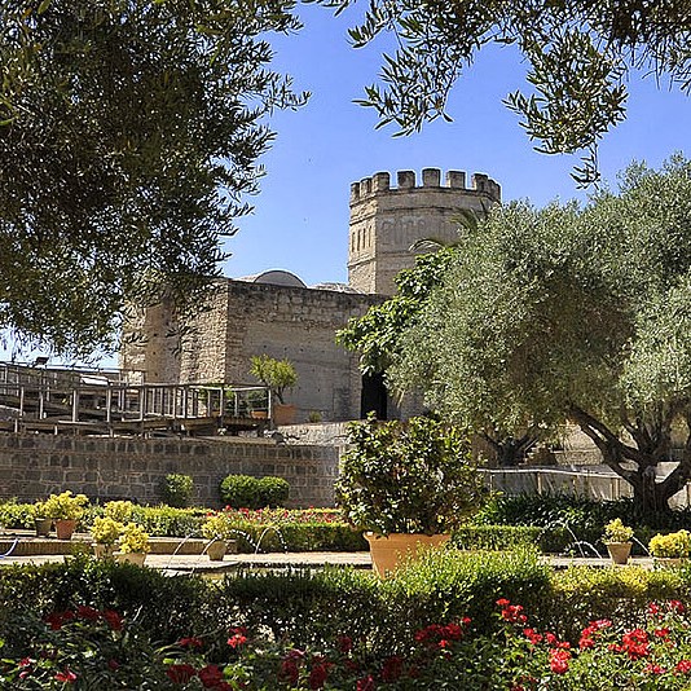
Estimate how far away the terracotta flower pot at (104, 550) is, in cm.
1133.6
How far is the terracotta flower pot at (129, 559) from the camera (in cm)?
1060.9
